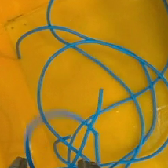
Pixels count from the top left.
- does point (9, 59) sit further than 0.1 m away from the lens
= yes
- does point (107, 39) sit further than 0.45 m away from the lens
= no
- does point (145, 166) sit further than 0.1 m away from the lens
= yes
- does point (41, 42) sit further than 0.4 m away from the lens
= no
- does point (58, 109) sit further than 0.5 m away from the lens
= no
